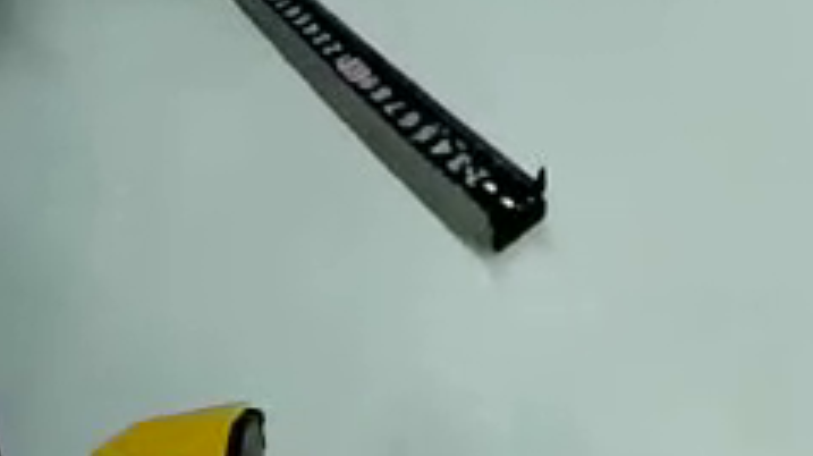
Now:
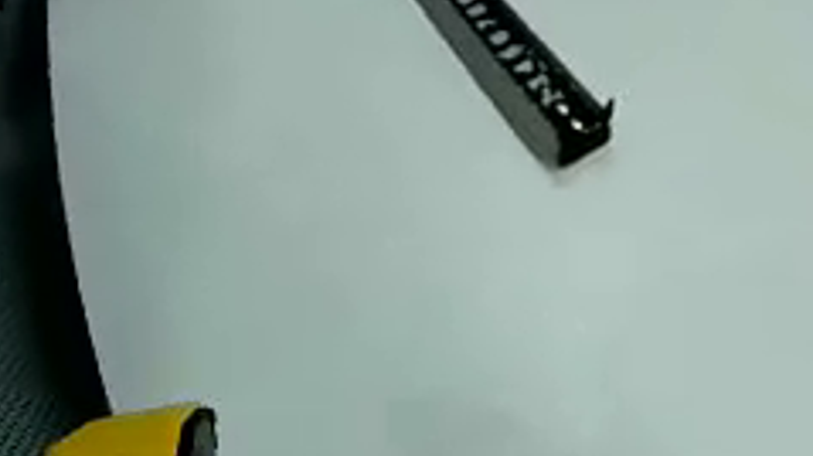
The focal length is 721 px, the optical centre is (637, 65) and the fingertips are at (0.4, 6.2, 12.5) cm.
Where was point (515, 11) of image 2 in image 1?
[424, 91]
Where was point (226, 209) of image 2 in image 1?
[136, 327]
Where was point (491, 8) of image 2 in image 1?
[397, 90]
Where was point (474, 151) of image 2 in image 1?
[397, 241]
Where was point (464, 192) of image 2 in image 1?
[390, 282]
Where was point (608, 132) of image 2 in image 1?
[543, 207]
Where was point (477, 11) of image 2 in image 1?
[383, 95]
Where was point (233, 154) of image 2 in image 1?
[138, 269]
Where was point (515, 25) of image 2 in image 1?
[426, 105]
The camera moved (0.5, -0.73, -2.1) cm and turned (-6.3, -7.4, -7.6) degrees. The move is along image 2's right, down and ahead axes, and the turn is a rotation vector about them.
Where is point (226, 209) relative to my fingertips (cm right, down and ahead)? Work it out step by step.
Same point in image 1: (136, 327)
Lens distortion: too large to triangulate
Depth: about 23.7 cm
Right of the camera: about -15.5 cm
Down from the camera: about 5.4 cm
Offset = (right, down, depth) - fingertips = (-15.5, 5.4, 23.7) - (0.4, 6.2, 12.5) = (-15.9, -0.8, 11.2) cm
Is that point where the fingertips would close? no
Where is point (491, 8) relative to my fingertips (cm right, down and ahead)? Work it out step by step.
Same point in image 1: (397, 90)
Lens distortion: small
Without the rotation = (397, 90) rotated by (6.3, 7.4, 7.6) degrees = (500, -14)
Disparity in y = -14 - 8 = -22 px
Pixels from centre = -14 - 65 = -79 px
Depth = (focal length * move down - pixels from centre * move ahead) / disparity = (721 * (-0.73) - (-79) * (-2.1)) / (-22) = (-526.33 - 165.9) / (-22) = -692.23 / (-22) = 31.5 cm
Right of the camera = (x - centre x) * depth / focal length = (491 - 637) * 31.5 / 721 = -6.4 cm
Down from the camera = (y - centre y) * depth / focal length = (8 - 65) * 31.5 / 721 = -2.5 cm
Offset = (right, down, depth) - fingertips = (-6.4, -2.5, 31.5) - (0.4, 6.2, 12.5) = (-6.8, -8.7, 19.0) cm
Is that point where the fingertips would close? no
